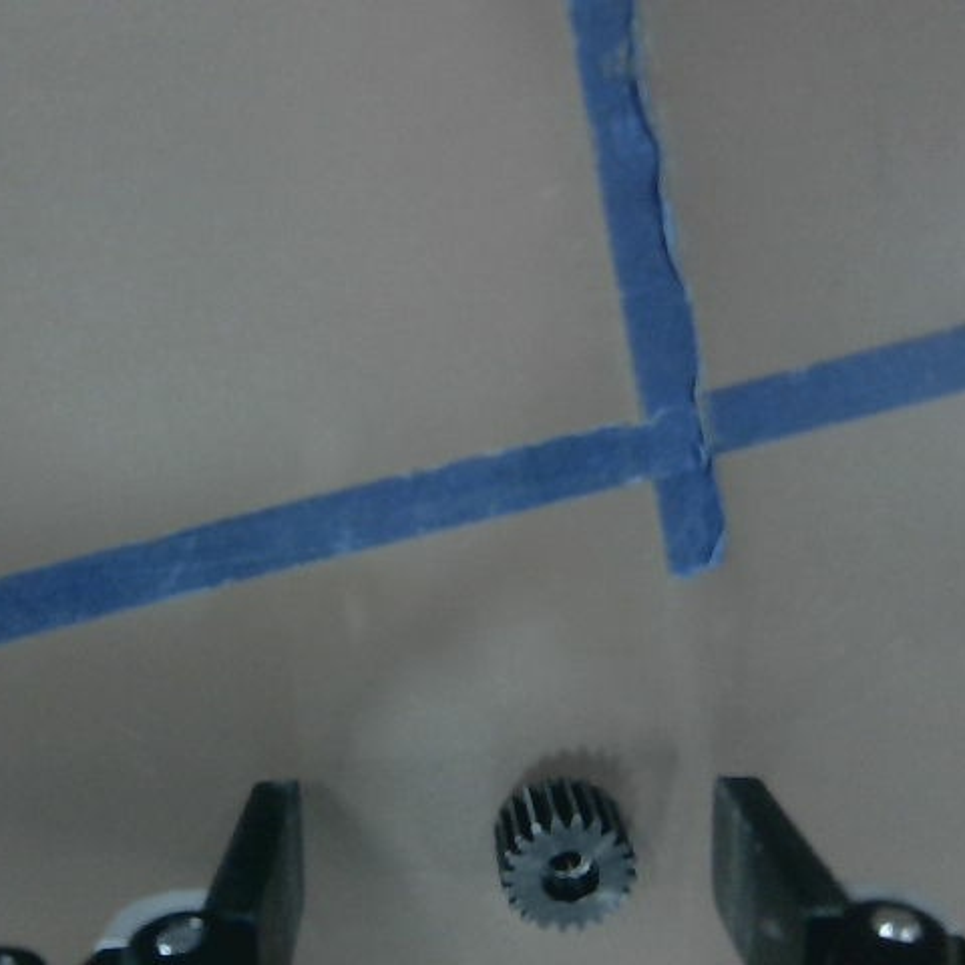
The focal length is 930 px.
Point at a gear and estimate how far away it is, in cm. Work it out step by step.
Position in the image: (567, 859)
Edges: (537, 784), (588, 924)
Span in pixels = √((588 - 537)² + (924 - 784)²) = 149 px
True span ≈ 2.5 cm
Depth = focal length × true span / span in pixels = 930 × 2.5 / 149 = 15.6 cm
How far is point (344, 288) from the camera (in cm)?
13.2
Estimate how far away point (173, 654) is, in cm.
14.6
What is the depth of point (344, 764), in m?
0.15
